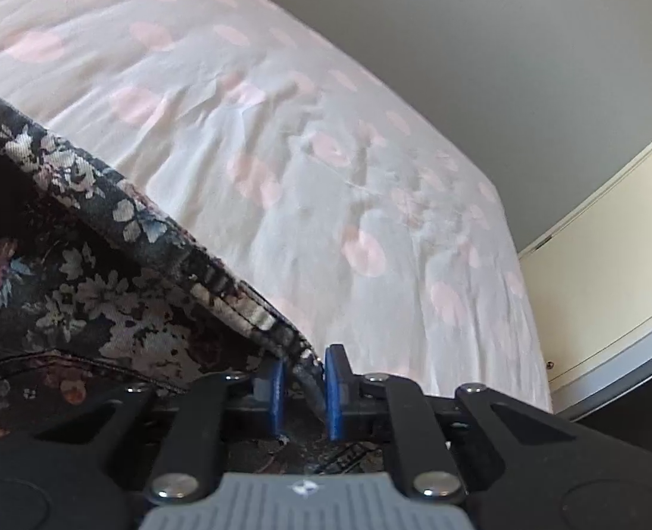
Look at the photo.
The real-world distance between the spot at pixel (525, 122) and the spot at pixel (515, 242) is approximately 0.62m.
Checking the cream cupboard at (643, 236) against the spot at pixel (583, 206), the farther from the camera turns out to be the spot at pixel (583, 206).
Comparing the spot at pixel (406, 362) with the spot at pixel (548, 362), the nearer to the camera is the spot at pixel (406, 362).
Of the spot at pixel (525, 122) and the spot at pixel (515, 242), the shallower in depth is the spot at pixel (525, 122).
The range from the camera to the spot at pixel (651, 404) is 1.13m.
